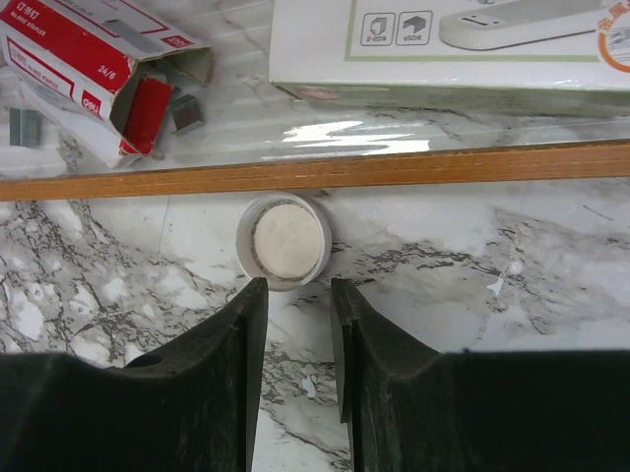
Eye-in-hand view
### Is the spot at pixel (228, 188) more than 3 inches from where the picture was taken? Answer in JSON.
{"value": true}

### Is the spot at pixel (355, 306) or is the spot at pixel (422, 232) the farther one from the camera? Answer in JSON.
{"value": "spot at pixel (422, 232)"}

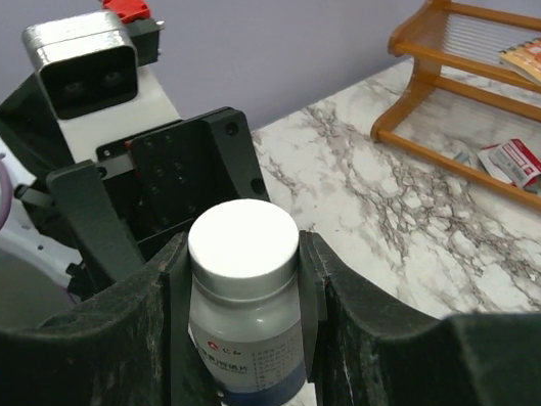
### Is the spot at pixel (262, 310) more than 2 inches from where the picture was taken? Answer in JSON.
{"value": true}

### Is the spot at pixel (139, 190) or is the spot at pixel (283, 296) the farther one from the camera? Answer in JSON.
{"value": "spot at pixel (139, 190)"}

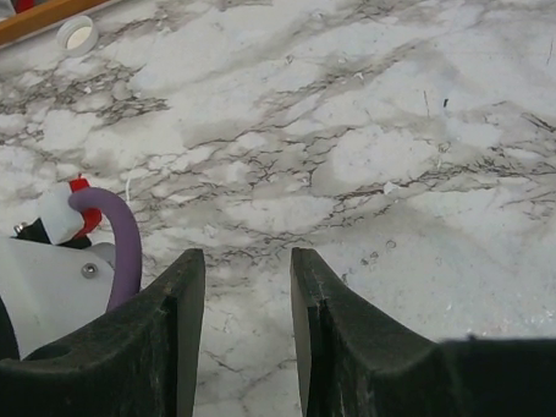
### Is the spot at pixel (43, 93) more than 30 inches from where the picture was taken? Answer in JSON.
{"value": false}

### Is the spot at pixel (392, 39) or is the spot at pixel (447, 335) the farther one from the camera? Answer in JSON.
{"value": "spot at pixel (392, 39)"}

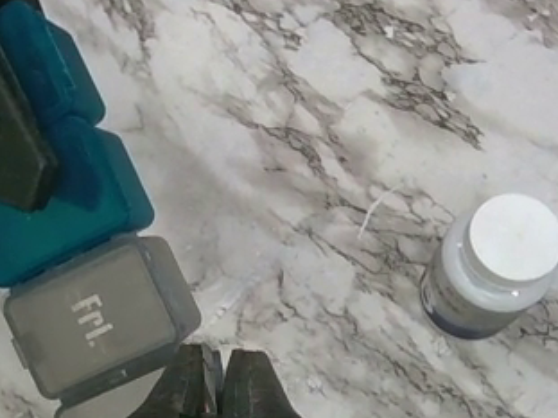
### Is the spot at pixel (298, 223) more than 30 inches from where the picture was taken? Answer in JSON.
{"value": false}

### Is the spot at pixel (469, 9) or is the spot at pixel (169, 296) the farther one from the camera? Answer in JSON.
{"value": "spot at pixel (469, 9)"}

